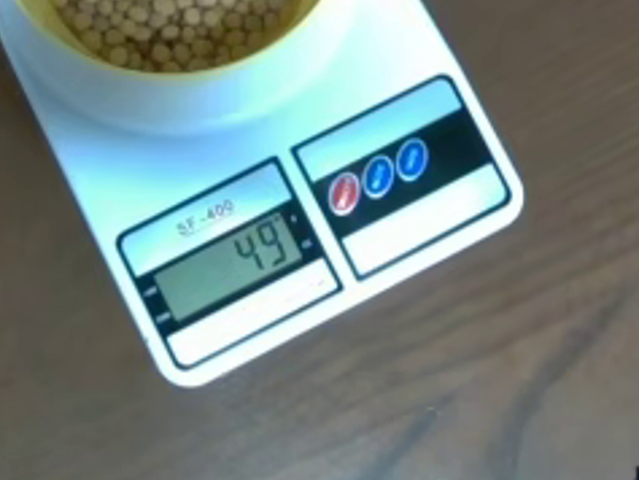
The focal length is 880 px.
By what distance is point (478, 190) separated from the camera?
0.336 m

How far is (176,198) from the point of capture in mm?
319

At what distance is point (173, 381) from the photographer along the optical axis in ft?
1.053

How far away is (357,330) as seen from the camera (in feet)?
1.117

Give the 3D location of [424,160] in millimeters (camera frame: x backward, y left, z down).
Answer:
(-333, -38, -30)

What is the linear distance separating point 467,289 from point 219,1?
0.144m

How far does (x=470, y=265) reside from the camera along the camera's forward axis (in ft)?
1.143

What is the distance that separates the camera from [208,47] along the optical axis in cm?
30.3

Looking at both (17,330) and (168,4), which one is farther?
(17,330)

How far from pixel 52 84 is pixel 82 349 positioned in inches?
4.00

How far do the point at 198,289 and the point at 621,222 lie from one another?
0.168 meters

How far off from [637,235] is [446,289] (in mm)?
79

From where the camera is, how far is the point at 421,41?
0.337 metres

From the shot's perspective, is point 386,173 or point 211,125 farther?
point 386,173

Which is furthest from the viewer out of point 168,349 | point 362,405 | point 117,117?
point 362,405

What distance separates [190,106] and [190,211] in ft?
0.151

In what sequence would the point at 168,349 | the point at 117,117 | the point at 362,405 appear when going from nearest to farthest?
the point at 117,117 → the point at 168,349 → the point at 362,405

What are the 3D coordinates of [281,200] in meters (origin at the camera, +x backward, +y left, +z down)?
(-0.325, 0.015, -0.015)

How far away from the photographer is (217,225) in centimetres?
32.1

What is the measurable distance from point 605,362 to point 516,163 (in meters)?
0.083

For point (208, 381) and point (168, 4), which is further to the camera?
point (208, 381)

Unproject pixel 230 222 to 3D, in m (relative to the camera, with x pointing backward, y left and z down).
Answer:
(-0.322, 0.033, -0.007)

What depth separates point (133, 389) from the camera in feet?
1.079
